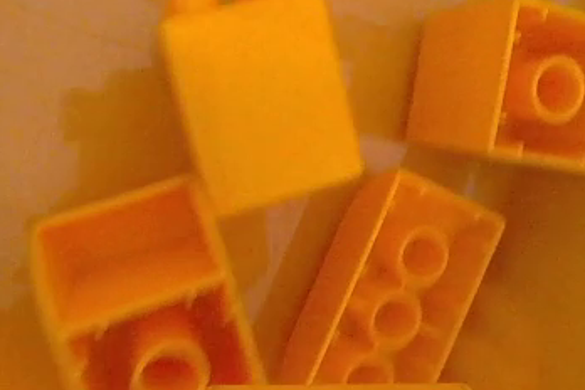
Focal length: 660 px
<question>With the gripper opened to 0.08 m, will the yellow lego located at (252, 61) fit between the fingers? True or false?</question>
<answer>true</answer>
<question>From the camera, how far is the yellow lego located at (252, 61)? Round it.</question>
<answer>approx. 0.12 m</answer>
